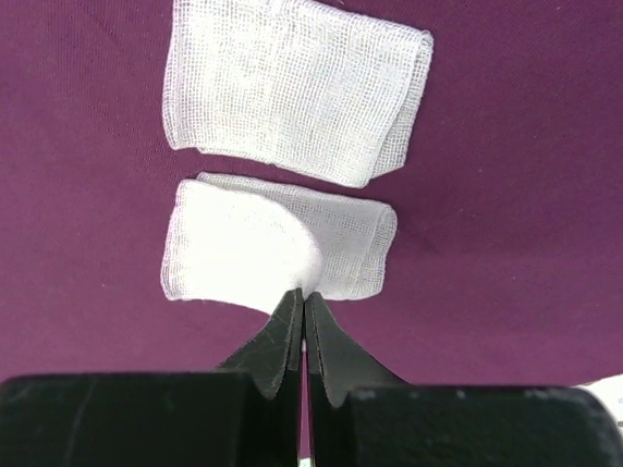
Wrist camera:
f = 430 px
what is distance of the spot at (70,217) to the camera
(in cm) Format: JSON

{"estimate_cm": 16}

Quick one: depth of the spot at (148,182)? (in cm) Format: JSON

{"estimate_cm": 15}

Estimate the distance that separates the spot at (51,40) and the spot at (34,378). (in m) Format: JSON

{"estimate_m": 0.12}

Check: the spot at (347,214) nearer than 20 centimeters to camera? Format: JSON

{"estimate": true}

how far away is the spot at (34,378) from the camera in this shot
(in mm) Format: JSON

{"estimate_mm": 33}

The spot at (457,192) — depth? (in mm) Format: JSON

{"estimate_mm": 136}

